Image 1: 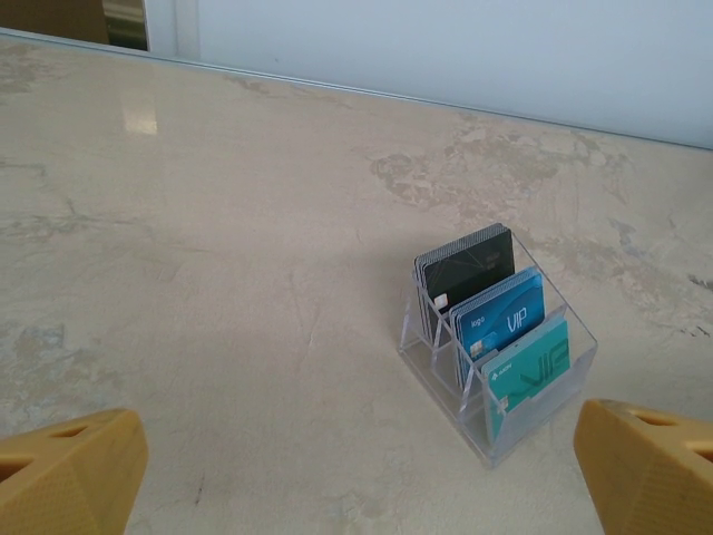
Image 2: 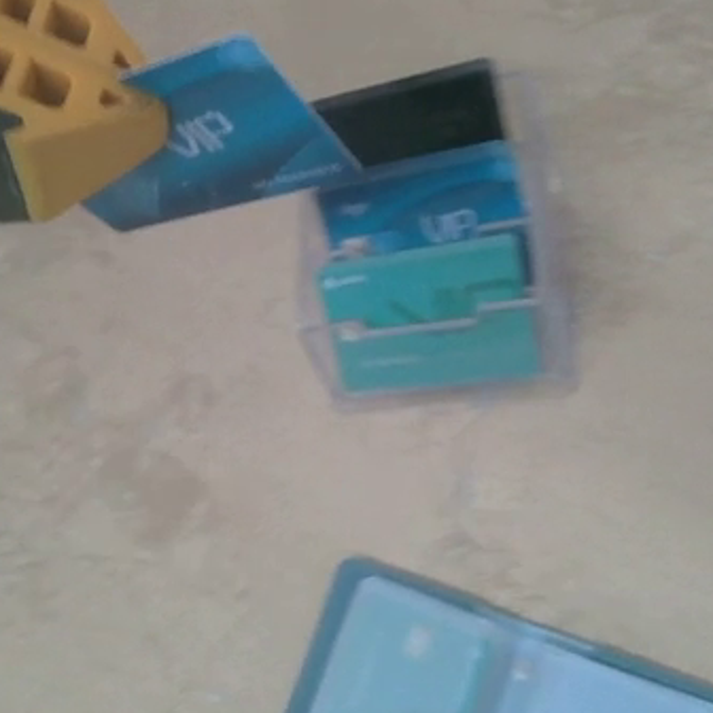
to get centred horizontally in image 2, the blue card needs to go right.
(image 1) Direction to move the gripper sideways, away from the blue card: left.
